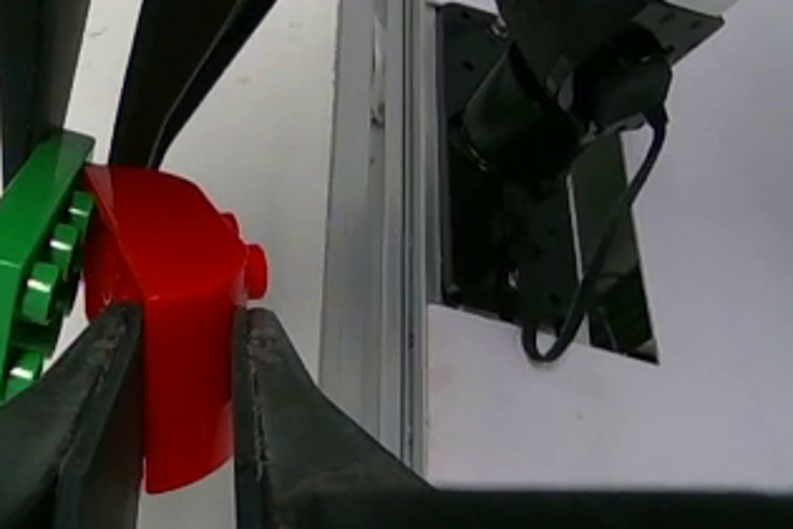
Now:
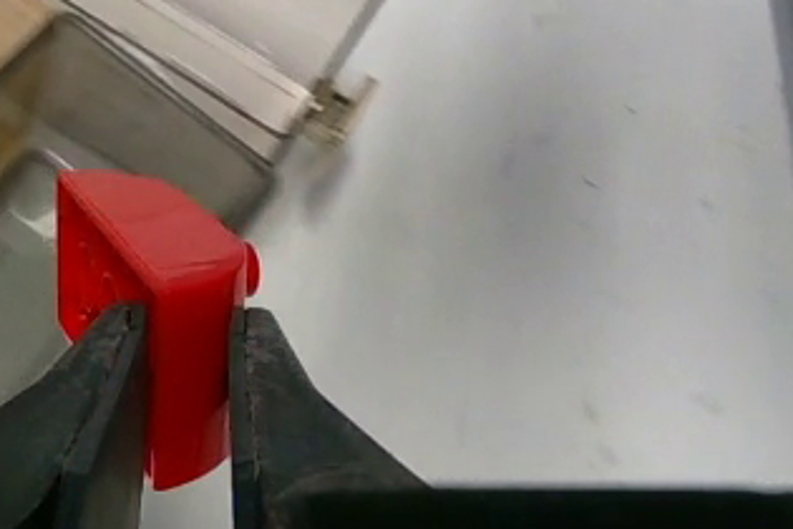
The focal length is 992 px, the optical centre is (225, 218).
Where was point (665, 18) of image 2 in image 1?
out of view
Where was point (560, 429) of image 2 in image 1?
hidden
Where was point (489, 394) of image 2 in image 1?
hidden
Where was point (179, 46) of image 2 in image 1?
out of view
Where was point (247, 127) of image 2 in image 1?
out of view
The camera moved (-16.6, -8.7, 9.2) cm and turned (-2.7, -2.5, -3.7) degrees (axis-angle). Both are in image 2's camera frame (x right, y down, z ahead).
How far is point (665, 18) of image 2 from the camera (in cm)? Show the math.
In image 1: out of view, so can't triangulate
Estimated depth ≈ 46.8 cm
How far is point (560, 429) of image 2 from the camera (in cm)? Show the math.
In image 1: hidden, so can't triangulate
Estimated depth ≈ 34.2 cm
